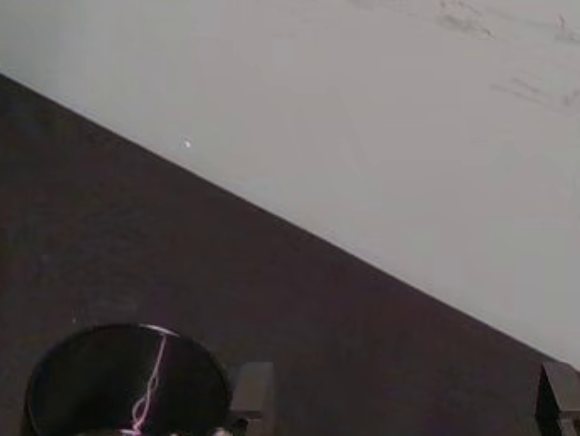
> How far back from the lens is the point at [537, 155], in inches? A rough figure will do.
15 inches.
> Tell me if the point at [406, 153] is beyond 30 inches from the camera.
Nope.
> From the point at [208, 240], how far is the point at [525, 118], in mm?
206 millimetres.
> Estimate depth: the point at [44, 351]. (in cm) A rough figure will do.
32 centimetres.
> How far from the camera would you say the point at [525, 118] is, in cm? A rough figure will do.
37 centimetres.
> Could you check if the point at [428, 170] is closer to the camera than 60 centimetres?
Yep.
